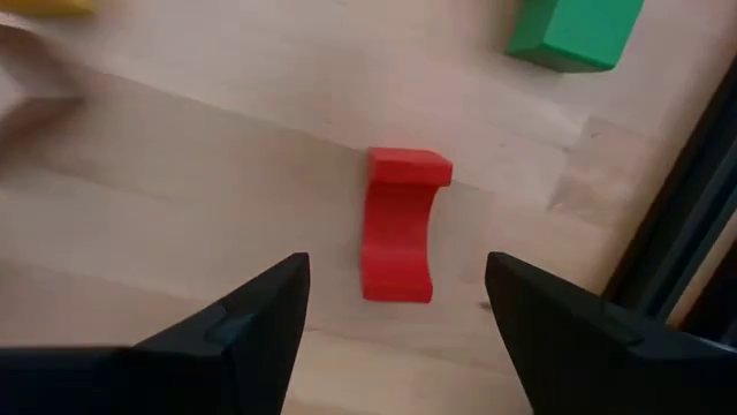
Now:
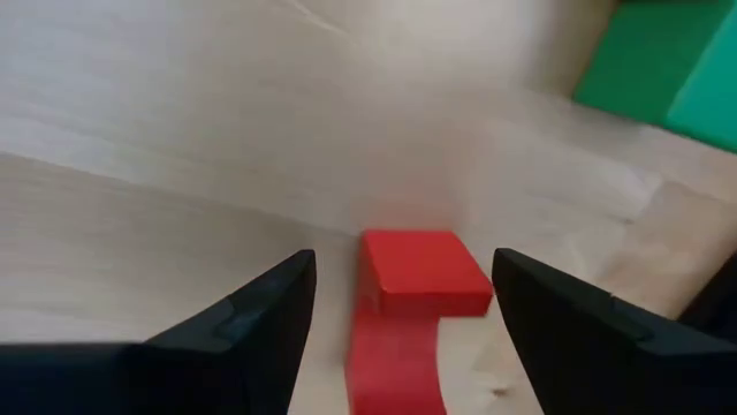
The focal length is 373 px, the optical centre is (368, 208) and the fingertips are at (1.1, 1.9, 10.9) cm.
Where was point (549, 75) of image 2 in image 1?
[489, 38]
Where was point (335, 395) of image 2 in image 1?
[351, 283]
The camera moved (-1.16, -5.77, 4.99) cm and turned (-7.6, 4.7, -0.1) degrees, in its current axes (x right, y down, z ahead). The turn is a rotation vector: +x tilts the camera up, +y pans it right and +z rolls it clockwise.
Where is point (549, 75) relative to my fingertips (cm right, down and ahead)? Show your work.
In image 1: (489, 38)
Lens distortion: small
With the camera's turn undone = (489, 38) rotated by (7.6, -4.7, 0.1) degrees = (464, -21)
Shift in y = -21 − 75 = -96 px
Pixels from centre = -21 − 208 = -229 px
Depth = (focal length × move down − pixels from centre × move ahead) ÷ shift = (373 × (-5.77) − (-229) × 4.99) ÷ (-96) = (-2152.21 − (-1142.71)) ÷ (-96) = -1009.5 ÷ (-96) = 10.5 cm
Right of the camera = (x − centre x) × depth ÷ focal length = (549 − 368) × 10.5 ÷ 373 = 5.1 cm
Down from the camera = (y − centre y) × depth ÷ focal length = (75 − 208) × 10.5 ÷ 373 = -3.7 cm
From the fingertips = (right, down, depth) − fingertips = (5.1, -3.7, 10.5) − (1.1, 1.9, 10.9) = (4.0, -5.6, -0.4) cm
Is that point where the fingertips would close? no
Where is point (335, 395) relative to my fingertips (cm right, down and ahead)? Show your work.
In image 1: (351, 283)
Lens distortion: small
With the camera's turn undone = (351, 283) rotated by (7.6, -4.7, 0.1) degrees = (321, 233)
Shift in y = 233 − 395 = -162 px
Pixels from centre = 233 − 208 = 25 px
Depth = (focal length × move down − pixels from centre × move ahead) ÷ shift = (373 × (-5.77) − 25 × 4.99) ÷ (-162) = (-2152.21 − 124.75) ÷ (-162) = -2276.96 ÷ (-162) = 14.1 cm
Right of the camera = (x − centre x) × depth ÷ focal length = (335 − 368) × 14.1 ÷ 373 = -1.2 cm
Down from the camera = (y − centre y) × depth ÷ focal length = (395 − 208) × 14.1 ÷ 373 = 7.1 cm
From the fingertips = (right, down, depth) − fingertips = (-1.2, 7.1, 14.1) − (1.1, 1.9, 10.9) = (-2.3, 5.2, 3.2) cm
Is that point where the fingertips would close? no
